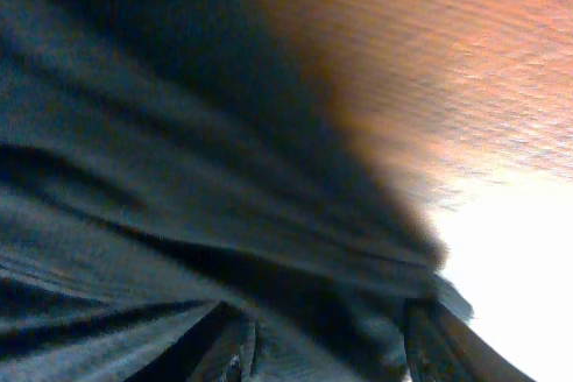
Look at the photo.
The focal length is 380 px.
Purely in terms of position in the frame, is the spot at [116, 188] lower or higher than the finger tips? Higher.
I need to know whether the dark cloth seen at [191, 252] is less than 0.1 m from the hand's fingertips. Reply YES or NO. YES.
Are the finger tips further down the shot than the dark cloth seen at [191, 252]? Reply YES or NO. YES.
